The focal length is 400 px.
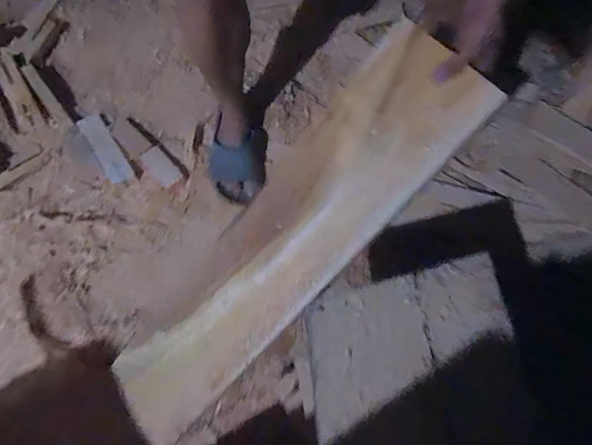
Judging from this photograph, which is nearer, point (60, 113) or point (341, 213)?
point (341, 213)

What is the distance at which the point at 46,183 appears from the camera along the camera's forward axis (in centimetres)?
88.9

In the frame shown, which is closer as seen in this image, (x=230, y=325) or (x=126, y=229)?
(x=230, y=325)

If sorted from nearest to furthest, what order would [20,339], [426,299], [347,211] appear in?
[426,299]
[347,211]
[20,339]

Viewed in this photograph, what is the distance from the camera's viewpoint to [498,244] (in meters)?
0.815

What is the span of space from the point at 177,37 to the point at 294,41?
46.5cm

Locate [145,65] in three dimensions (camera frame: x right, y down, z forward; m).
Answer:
(-0.379, -0.395, 1.028)

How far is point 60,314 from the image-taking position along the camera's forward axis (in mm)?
802

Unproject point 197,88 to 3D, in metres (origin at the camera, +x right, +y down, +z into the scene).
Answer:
(-0.239, -0.325, 0.983)

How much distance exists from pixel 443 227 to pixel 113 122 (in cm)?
79.2

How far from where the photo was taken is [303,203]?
60.1cm

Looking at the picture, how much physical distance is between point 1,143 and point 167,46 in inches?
17.26

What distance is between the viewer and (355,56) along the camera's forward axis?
103.4 centimetres

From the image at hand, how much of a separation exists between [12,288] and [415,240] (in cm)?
81.1

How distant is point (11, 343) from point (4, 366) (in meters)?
0.044

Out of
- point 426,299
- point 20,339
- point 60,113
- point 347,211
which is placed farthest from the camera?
point 60,113

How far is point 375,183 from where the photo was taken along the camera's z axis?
1.850ft

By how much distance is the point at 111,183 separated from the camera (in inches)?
35.48

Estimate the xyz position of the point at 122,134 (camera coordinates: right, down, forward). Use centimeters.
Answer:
(-40.2, -20.3, 94.6)

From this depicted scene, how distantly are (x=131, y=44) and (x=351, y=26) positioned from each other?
0.571 m

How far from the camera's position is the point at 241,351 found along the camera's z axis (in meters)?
0.629

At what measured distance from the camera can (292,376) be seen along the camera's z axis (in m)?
0.739

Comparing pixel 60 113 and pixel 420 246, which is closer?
pixel 420 246
